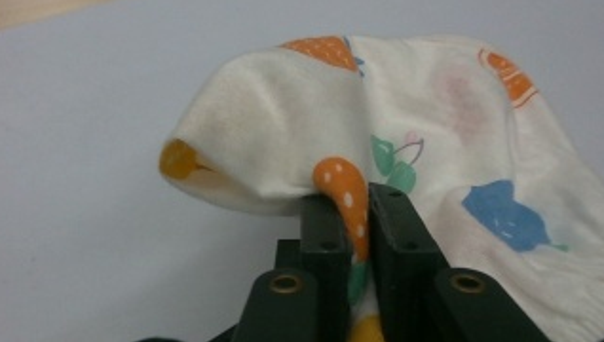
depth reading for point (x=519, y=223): 11.0 centimeters
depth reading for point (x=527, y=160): 13.0 centimeters
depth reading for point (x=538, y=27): 22.7 centimeters
